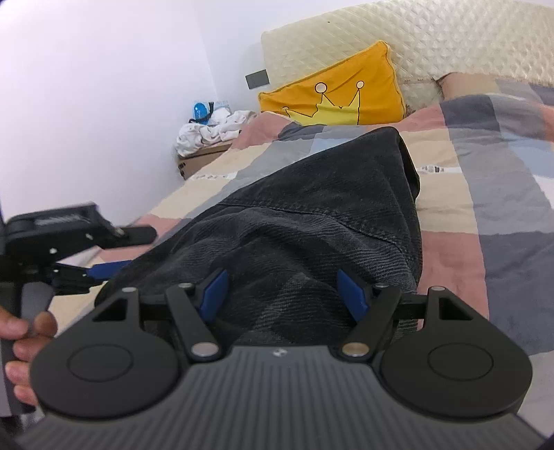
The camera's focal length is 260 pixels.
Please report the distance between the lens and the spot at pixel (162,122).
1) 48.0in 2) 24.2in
1)
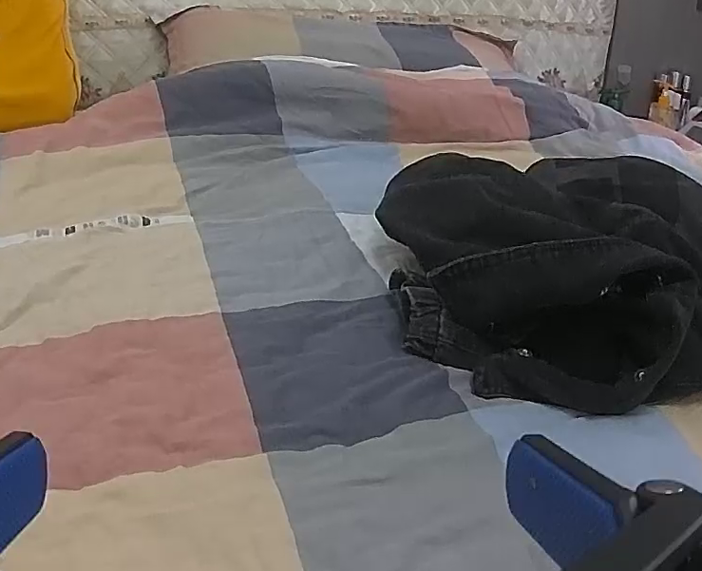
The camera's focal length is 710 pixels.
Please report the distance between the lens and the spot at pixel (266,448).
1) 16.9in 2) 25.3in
1)
